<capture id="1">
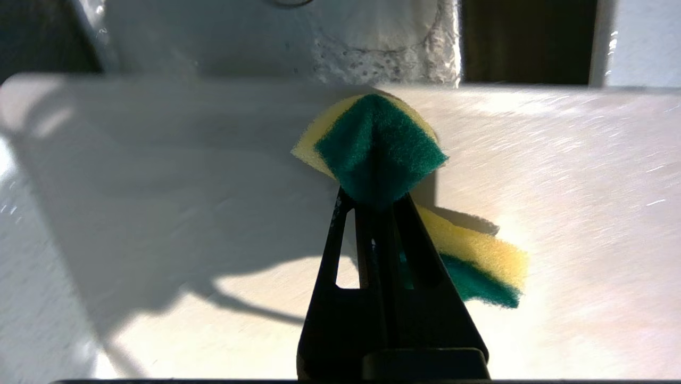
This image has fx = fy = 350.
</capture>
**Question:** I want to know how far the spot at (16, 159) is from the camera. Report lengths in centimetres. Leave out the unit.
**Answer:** 22.4

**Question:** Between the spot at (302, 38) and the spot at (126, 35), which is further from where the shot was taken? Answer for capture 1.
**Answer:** spot at (302, 38)

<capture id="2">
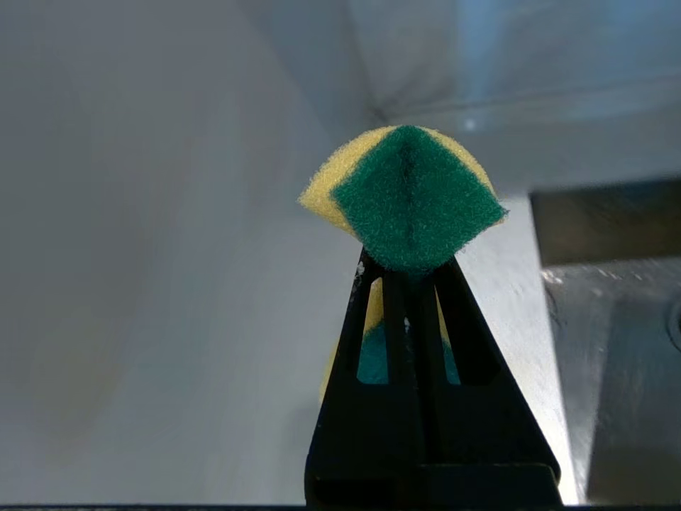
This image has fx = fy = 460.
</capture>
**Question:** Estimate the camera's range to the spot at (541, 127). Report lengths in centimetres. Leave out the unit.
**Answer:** 57.2

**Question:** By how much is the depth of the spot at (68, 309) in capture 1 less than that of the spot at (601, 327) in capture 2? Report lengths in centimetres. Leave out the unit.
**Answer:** 39.5

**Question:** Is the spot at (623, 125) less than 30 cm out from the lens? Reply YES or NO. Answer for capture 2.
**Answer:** NO

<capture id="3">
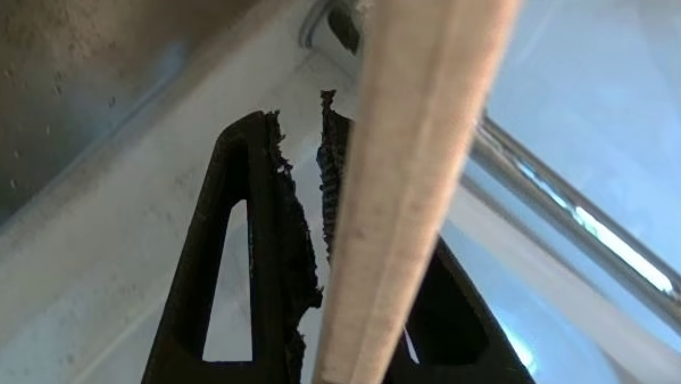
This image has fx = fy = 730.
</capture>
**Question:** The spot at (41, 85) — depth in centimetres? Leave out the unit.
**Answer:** 36.8

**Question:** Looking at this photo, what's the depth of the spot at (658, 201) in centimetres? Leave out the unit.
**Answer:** 48.7

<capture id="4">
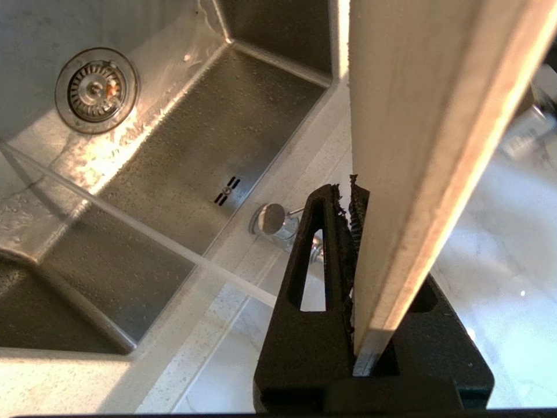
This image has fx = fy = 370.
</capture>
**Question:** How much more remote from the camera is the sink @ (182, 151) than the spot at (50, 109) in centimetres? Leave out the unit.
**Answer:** 12.8

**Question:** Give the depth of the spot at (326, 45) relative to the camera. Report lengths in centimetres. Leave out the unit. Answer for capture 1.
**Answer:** 48.4

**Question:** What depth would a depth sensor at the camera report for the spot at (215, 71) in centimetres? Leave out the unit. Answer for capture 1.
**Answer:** 43.7

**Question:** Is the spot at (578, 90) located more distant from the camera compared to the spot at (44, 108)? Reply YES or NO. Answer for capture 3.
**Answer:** YES

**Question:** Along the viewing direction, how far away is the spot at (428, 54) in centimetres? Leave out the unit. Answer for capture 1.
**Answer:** 53.8

